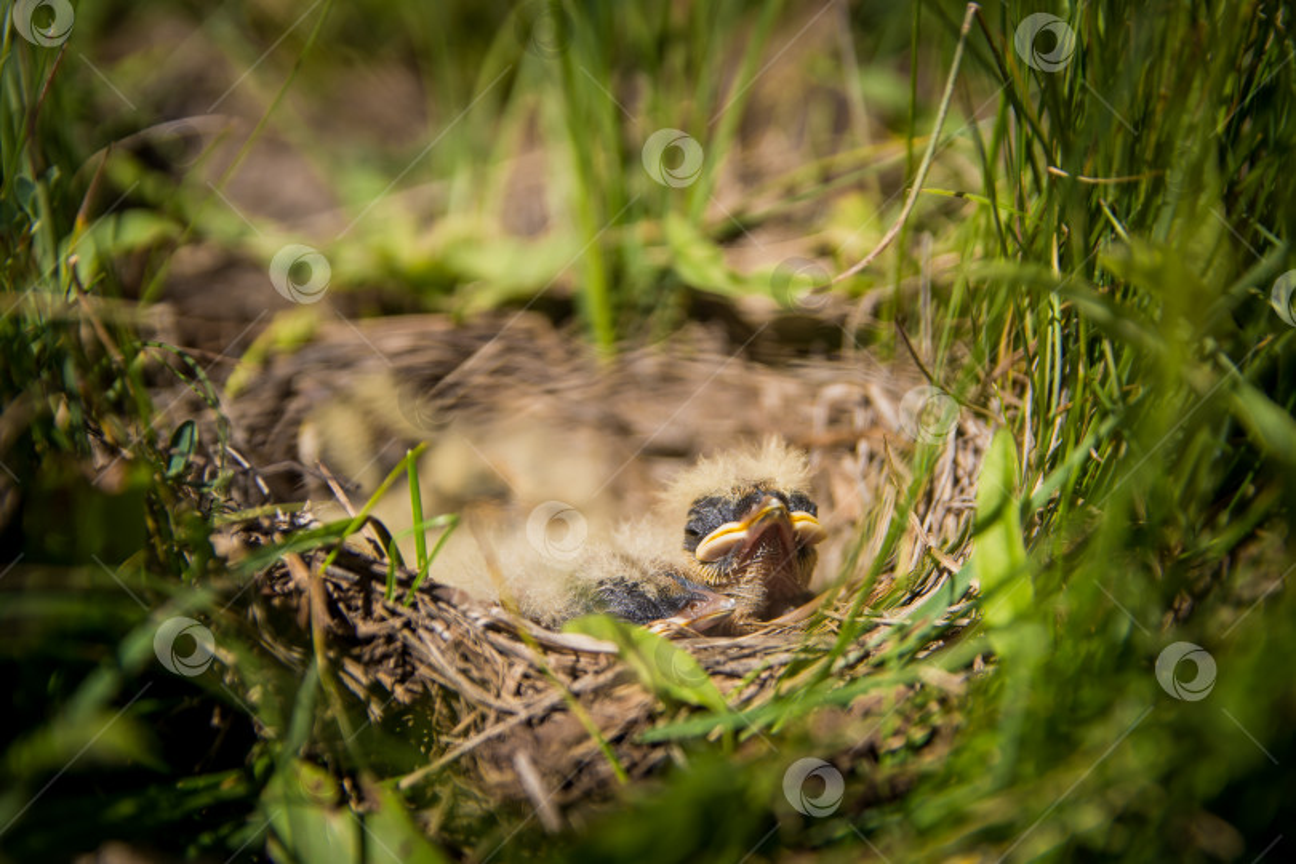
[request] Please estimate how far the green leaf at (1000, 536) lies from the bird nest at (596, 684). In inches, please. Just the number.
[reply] 1.7
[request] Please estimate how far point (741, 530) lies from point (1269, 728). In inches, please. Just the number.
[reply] 2.3
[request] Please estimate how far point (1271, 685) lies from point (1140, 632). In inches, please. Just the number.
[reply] 0.4
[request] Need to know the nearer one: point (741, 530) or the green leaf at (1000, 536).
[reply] green leaf at (1000, 536)
